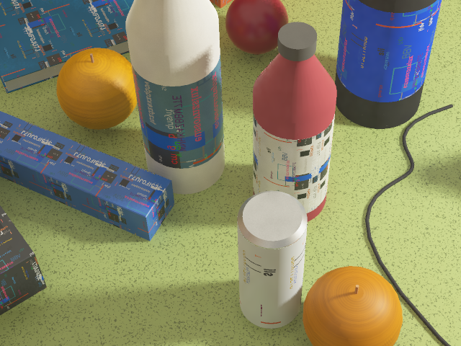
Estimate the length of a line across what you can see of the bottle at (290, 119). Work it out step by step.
True span ≈ 6.7 cm
Endpoints: (253, 116), (333, 124)
Span in pixels = √((333 − 253)² + (124 − 116)²) = 80 px
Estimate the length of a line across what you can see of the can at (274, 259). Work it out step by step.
True span ≈ 5.1 cm
Endpoints: (238, 259), (304, 259)
Span in pixels = 304 − 238 = 66 px
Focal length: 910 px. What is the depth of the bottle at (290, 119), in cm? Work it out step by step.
Depth = focal length × true span / span in pixels = 910 × 6.7 / 80 = 76.2 cm
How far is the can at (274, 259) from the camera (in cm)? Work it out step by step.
Depth = focal length × true span / span in pixels = 910 × 5.1 / 66 = 70.3 cm
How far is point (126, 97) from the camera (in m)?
0.875
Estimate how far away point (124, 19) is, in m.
0.987
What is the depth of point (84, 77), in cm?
86.1
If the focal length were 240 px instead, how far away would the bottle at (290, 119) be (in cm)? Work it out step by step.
Depth = focal length × true span / span in pixels = 240 × 6.7 / 80 = 20.1 cm
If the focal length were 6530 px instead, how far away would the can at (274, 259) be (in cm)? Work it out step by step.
Depth = focal length × true span / span in pixels = 6530 × 5.1 / 66 = 504.6 cm
